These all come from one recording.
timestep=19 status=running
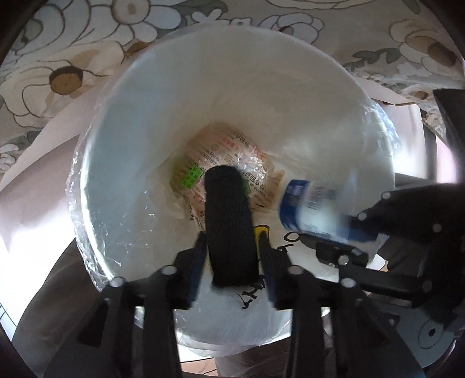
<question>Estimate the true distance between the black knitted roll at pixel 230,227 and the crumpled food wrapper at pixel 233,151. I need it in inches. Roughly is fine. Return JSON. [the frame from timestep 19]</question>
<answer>{"result_in": 11}</answer>
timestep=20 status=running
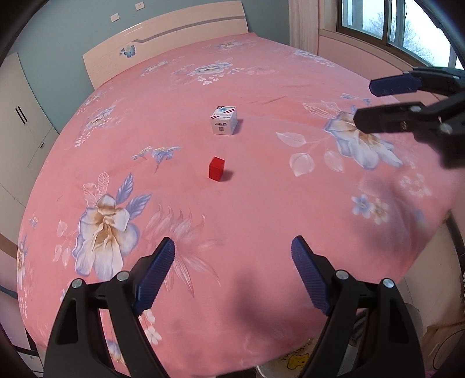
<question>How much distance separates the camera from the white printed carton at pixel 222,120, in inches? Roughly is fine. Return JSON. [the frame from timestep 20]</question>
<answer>{"result_in": 13}</answer>
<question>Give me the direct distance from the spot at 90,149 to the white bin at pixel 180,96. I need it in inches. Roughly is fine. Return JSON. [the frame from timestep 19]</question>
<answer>{"result_in": 3}</answer>
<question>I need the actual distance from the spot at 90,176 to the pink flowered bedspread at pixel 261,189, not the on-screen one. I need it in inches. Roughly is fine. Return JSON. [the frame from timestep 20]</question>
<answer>{"result_in": 18}</answer>
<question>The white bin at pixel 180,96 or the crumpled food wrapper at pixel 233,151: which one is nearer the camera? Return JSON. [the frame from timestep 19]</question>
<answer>{"result": "white bin"}</answer>
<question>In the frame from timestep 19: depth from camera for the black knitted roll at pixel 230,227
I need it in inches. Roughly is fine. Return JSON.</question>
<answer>{"result_in": 4}</answer>
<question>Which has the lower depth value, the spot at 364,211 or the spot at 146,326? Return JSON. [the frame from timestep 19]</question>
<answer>{"result": "spot at 146,326"}</answer>
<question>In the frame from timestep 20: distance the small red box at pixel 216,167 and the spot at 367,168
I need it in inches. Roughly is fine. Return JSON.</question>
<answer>{"result_in": 11}</answer>
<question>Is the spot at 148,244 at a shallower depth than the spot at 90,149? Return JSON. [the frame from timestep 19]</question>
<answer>{"result": false}</answer>
